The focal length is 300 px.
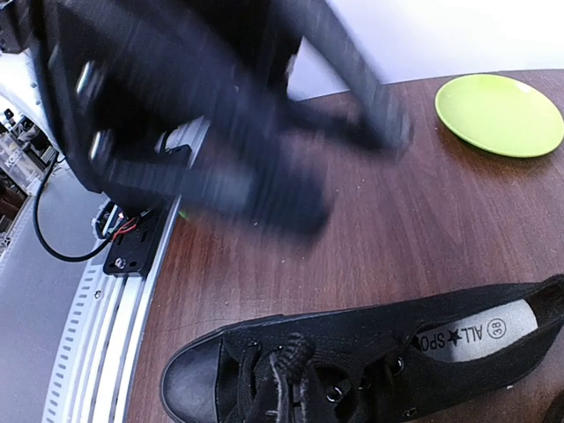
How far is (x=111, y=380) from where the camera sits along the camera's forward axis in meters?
0.213

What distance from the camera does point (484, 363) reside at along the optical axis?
0.339 feet

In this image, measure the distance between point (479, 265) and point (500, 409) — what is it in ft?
0.341

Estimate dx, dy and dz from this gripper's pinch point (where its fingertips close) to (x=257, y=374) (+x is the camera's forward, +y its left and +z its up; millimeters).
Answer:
(55, 17, -36)

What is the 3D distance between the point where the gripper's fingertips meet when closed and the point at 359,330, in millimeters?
62

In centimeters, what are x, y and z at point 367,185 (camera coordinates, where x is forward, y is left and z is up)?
(26.7, -7.5, 2.2)

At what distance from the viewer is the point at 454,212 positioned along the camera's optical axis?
22.0 cm

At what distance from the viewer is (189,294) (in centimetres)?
25.2

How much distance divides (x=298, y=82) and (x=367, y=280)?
335 millimetres

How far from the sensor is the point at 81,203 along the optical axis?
422 millimetres

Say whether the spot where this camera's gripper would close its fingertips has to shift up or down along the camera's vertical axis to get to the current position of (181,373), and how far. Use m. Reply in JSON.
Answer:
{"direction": "down", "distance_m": 0.047}

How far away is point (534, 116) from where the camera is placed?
0.786 ft

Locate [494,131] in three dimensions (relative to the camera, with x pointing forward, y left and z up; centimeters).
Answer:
(24.9, -21.4, 8.0)

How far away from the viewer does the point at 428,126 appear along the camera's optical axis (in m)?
0.290

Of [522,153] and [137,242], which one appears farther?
[137,242]

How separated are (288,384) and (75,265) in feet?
1.243

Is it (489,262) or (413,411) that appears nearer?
(413,411)

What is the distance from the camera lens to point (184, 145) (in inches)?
15.89

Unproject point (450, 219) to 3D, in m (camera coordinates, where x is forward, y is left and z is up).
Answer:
(0.217, -0.133, -0.008)

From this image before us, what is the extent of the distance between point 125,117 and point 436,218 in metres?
0.226

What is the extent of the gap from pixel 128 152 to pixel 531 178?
0.302 meters

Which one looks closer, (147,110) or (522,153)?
(147,110)

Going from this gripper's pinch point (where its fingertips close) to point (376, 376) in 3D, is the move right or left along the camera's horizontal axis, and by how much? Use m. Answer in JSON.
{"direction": "right", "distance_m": 0.038}

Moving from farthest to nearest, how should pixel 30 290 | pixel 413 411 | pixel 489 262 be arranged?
1. pixel 30 290
2. pixel 489 262
3. pixel 413 411

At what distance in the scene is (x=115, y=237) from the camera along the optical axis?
319 mm

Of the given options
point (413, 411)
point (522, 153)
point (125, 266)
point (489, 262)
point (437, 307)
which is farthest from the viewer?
point (125, 266)

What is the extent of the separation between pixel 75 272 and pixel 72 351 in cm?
11.2
